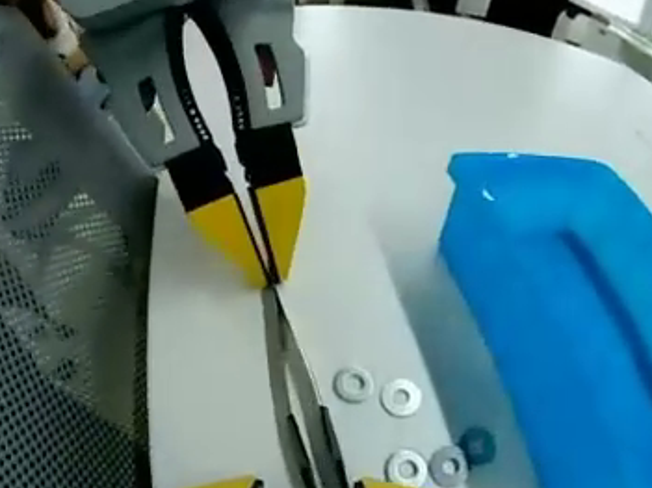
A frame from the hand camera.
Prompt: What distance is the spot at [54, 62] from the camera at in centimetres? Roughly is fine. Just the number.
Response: 17

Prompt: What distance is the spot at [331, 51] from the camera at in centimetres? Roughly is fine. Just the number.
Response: 42

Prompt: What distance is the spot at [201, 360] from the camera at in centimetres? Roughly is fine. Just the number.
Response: 15

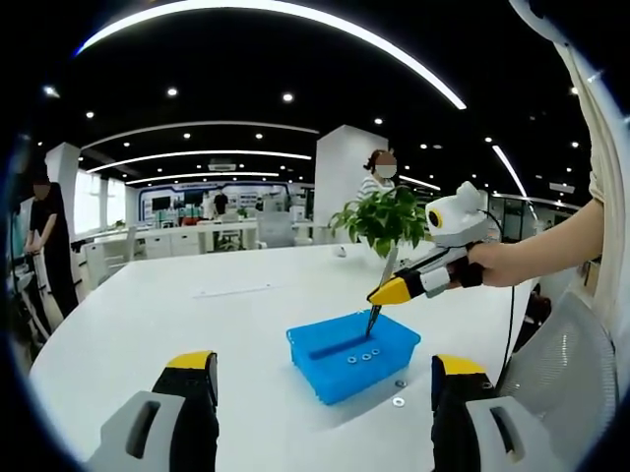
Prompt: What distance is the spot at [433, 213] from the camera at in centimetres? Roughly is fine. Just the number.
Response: 24

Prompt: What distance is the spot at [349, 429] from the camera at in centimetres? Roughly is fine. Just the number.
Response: 17

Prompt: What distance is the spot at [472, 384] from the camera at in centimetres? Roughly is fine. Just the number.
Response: 6

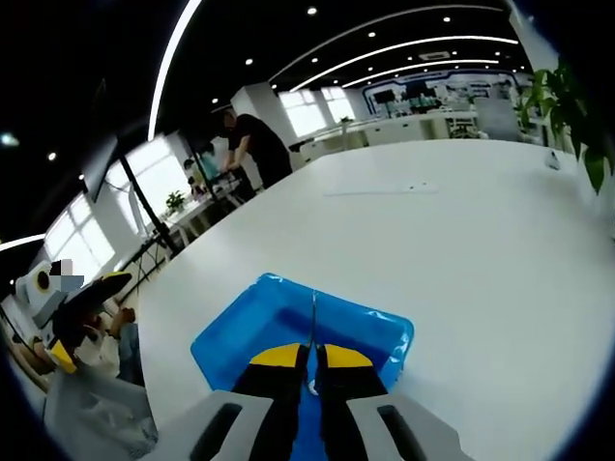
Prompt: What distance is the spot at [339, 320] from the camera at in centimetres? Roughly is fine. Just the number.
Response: 15

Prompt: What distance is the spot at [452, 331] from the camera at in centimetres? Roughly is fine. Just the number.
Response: 13

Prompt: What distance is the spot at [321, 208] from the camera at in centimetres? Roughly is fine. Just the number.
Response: 46

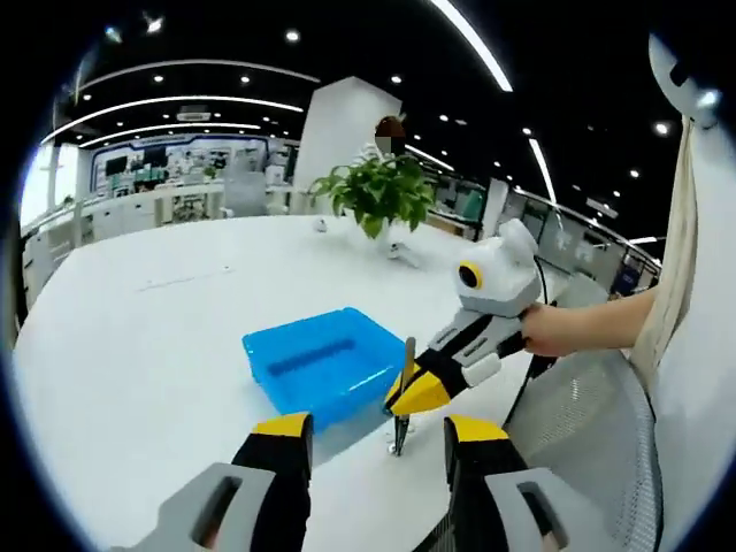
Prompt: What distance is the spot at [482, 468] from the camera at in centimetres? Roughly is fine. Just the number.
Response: 6

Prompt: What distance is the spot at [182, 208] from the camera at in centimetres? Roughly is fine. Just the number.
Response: 306

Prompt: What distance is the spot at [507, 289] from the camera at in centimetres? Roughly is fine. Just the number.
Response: 18

